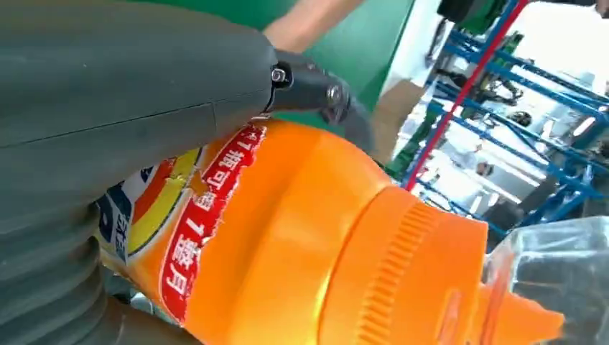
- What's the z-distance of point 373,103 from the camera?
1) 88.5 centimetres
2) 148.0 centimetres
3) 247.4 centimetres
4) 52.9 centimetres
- 1) 88.5 centimetres
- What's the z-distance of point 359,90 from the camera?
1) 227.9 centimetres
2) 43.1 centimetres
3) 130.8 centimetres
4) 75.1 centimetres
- 4) 75.1 centimetres
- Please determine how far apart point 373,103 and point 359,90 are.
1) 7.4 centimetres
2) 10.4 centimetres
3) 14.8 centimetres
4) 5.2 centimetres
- 3) 14.8 centimetres
